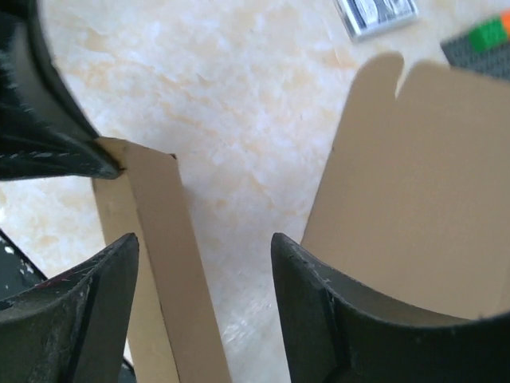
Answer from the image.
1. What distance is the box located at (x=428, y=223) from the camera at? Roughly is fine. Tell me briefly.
Estimated at 43 cm.
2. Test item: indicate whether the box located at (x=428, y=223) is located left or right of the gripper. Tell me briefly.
Pretty sure it's right.
